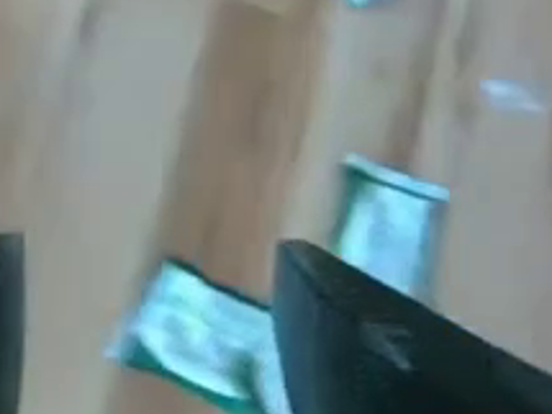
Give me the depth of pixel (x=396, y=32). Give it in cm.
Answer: Pixel (x=396, y=32) sits about 31.9 cm away.
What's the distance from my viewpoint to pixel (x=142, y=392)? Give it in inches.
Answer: About 10.5 in from the camera.
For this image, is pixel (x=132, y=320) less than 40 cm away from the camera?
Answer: Yep.
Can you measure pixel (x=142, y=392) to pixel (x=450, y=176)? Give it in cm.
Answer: Estimated: 13.7 cm.
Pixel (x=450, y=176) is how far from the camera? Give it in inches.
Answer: Pixel (x=450, y=176) sits about 12.7 in away.
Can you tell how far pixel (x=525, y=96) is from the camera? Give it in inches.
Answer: About 13.3 in from the camera.
